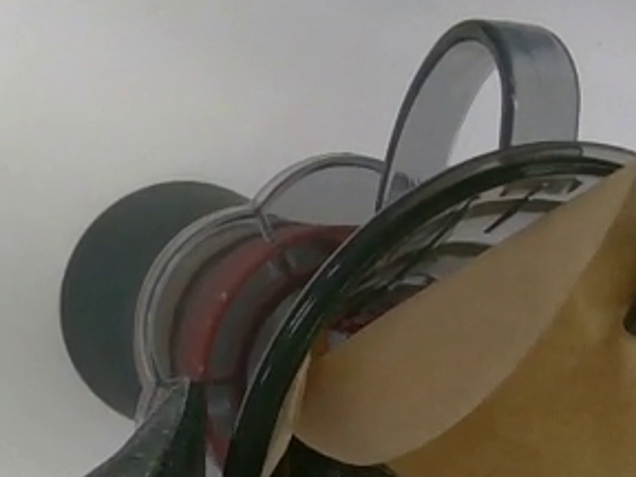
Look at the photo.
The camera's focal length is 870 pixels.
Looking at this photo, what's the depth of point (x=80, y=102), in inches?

11.8 in.

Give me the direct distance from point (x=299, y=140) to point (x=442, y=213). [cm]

21.1 cm.

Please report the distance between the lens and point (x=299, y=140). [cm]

33.7 cm.

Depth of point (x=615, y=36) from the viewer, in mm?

404 mm.

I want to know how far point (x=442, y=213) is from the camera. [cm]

13.0 cm.

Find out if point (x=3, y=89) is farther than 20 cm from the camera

Yes.

